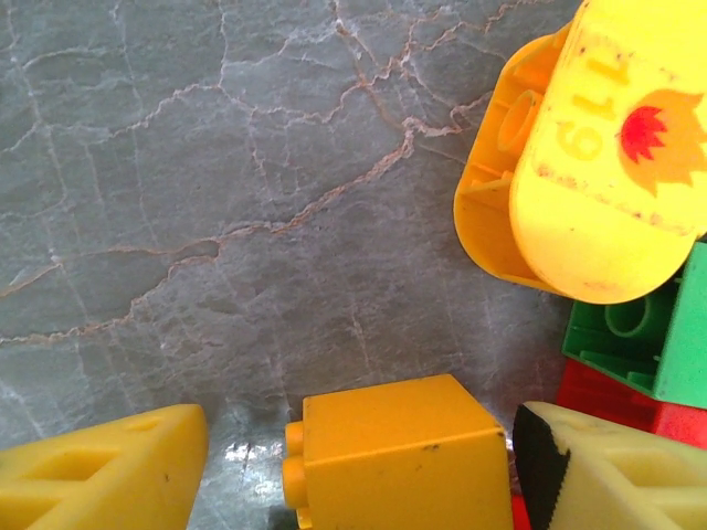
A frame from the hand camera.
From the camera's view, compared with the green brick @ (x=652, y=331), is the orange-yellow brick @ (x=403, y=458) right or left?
Left

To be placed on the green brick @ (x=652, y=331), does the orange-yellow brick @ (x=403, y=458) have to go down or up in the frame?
Up

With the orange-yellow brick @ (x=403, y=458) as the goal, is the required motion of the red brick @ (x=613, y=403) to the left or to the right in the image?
Left

